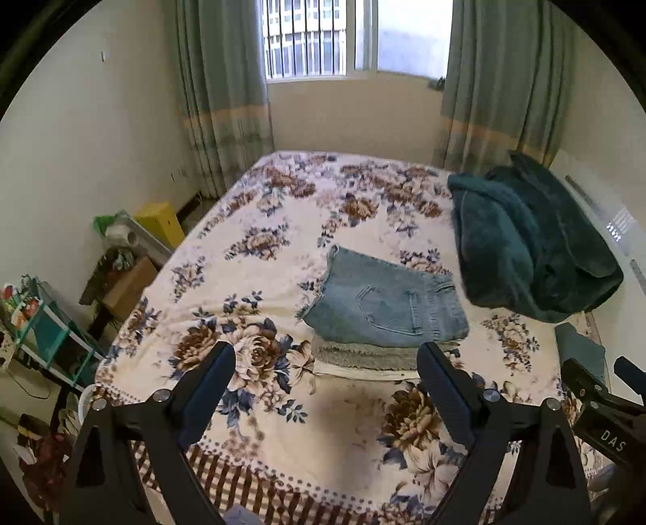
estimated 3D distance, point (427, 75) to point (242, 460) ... 203.2 centimetres
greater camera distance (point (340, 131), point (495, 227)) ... point (340, 131)
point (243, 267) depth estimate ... 78.6 centimetres
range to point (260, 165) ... 134.9 centimetres
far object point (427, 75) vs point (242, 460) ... point (427, 75)
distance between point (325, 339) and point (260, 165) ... 126.7 centimetres
